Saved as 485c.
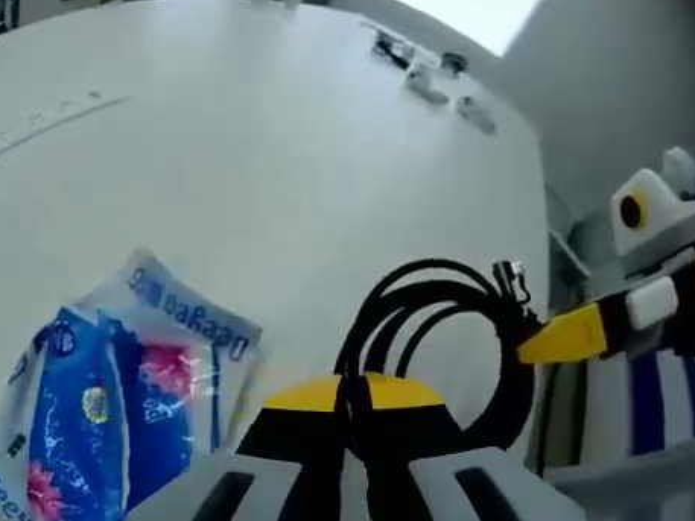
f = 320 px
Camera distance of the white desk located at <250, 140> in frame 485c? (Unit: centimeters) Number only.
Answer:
32.2
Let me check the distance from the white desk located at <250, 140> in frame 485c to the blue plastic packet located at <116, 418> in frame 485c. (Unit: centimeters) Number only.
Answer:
29.8
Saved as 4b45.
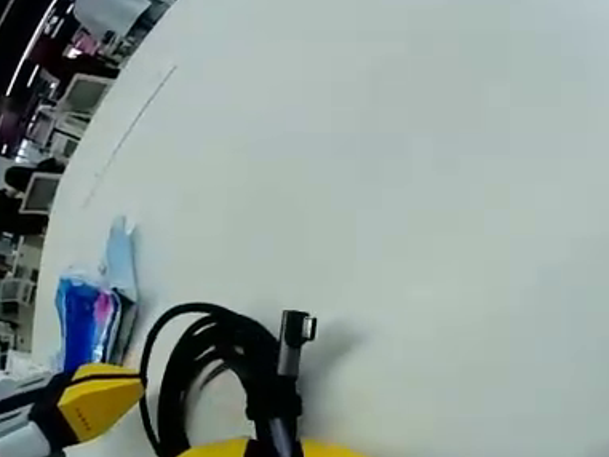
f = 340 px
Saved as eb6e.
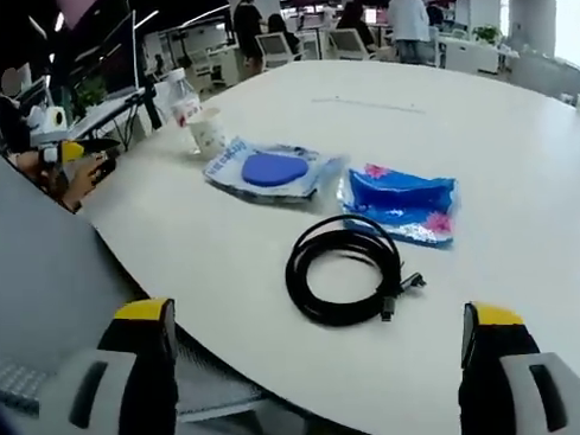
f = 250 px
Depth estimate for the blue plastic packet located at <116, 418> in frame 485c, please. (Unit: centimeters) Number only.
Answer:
10.3
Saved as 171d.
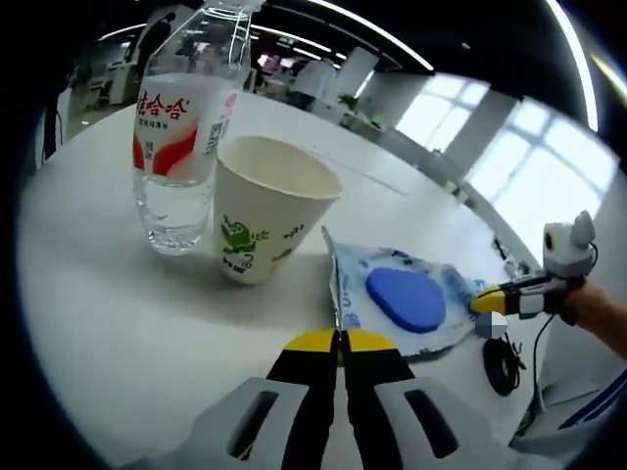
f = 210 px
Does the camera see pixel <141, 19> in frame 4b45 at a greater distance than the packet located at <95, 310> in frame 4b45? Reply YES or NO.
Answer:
YES
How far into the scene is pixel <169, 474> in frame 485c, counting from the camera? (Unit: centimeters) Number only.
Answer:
11.3
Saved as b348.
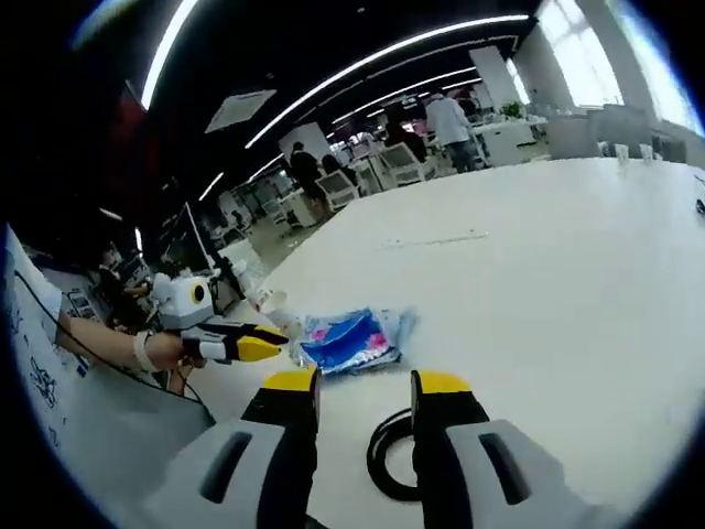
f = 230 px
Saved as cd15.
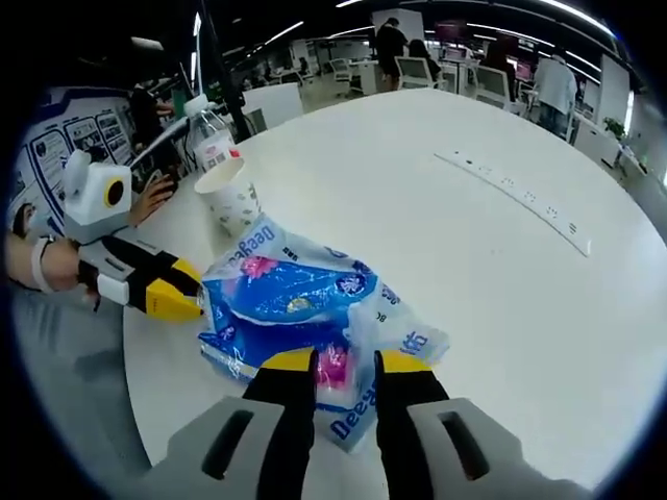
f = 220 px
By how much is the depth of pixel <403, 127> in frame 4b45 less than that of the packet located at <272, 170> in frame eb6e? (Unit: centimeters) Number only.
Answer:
22.8
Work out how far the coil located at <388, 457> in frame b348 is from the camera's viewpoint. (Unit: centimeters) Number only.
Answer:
19.1
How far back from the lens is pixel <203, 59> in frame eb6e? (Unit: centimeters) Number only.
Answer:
391.3
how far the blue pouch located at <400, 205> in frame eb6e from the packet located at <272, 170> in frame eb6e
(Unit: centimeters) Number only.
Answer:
19.0
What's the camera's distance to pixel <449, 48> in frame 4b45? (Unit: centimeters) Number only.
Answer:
13.5
